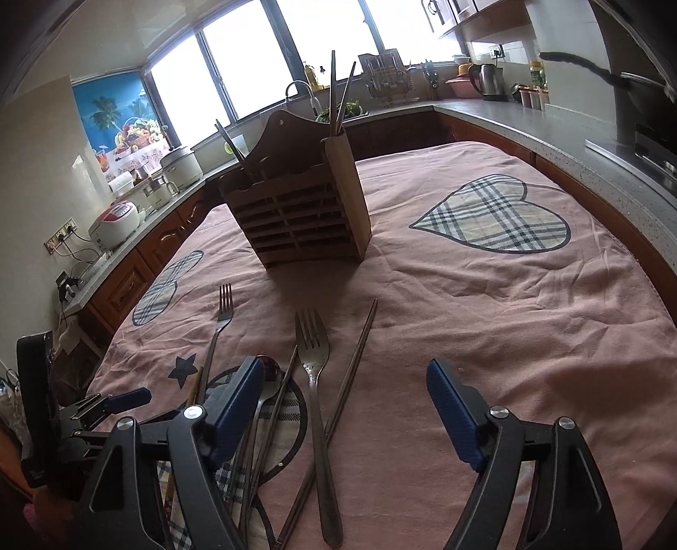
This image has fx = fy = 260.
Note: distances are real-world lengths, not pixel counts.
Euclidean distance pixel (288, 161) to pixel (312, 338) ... 0.192 meters.
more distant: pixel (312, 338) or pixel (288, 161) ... Pixel (288, 161).
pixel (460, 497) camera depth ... 0.099 meters.
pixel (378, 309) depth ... 0.226 meters.
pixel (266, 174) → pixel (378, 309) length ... 0.176 meters.
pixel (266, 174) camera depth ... 0.243 meters.
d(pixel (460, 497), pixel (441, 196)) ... 0.363 meters.
